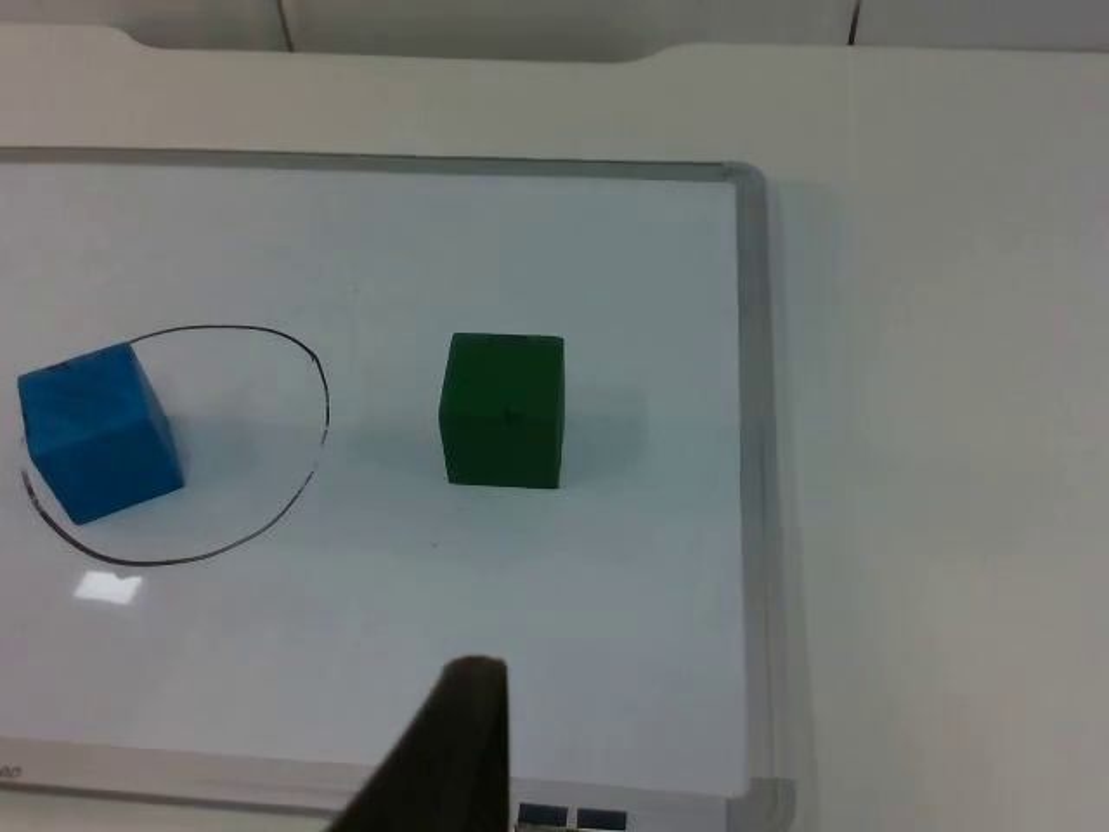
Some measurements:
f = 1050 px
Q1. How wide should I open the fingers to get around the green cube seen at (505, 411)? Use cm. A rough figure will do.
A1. 5 centimetres.

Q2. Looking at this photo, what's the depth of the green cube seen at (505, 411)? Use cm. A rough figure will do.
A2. 42 centimetres.

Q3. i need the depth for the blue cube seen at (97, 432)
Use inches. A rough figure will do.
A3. 17 inches.

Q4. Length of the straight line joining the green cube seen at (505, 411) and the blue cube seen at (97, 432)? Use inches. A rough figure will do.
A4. 6 inches.

